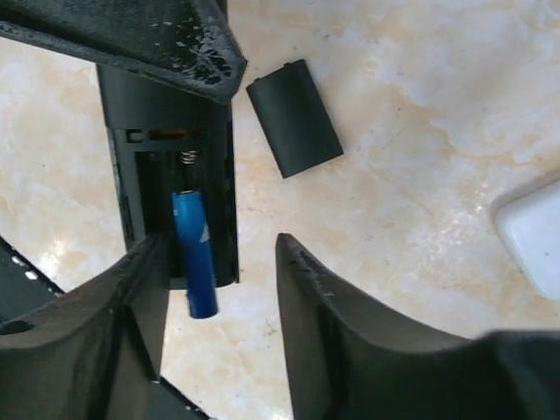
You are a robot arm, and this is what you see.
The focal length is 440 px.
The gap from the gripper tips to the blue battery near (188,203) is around 0.021 m.
